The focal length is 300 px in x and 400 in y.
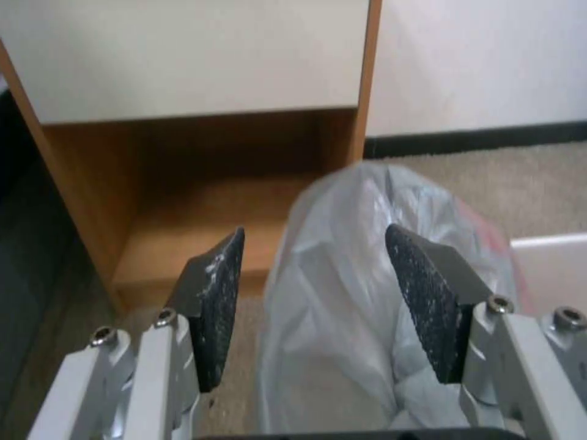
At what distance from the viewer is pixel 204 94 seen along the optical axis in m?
0.35

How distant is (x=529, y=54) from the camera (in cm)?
70.8

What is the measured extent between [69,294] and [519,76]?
1.05 meters

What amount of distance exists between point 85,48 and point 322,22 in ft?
0.83

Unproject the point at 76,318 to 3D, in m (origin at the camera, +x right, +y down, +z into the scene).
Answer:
(-0.367, 0.119, 0.498)

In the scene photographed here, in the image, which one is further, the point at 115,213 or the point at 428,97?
the point at 428,97

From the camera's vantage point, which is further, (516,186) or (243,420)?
(516,186)

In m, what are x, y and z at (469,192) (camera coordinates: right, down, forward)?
(0.404, -0.056, 0.675)

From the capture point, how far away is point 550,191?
0.67 metres

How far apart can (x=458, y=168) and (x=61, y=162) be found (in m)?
0.79

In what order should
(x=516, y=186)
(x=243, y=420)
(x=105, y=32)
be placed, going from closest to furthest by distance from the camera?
1. (x=105, y=32)
2. (x=243, y=420)
3. (x=516, y=186)

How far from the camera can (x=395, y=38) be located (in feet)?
2.15

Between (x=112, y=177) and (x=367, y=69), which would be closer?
(x=367, y=69)

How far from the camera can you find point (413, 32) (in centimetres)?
65.5

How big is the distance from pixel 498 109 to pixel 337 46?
665mm

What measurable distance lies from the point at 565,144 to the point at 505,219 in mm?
332

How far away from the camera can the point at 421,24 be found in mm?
647

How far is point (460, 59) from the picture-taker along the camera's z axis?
0.70 meters

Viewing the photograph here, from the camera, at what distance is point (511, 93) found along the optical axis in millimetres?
756

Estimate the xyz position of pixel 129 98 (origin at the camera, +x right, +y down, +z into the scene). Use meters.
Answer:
(-0.187, -0.109, 0.338)

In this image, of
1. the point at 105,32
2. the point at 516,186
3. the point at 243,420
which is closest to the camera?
the point at 105,32

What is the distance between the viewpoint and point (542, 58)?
2.352 feet

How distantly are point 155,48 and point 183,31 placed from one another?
1.36 inches
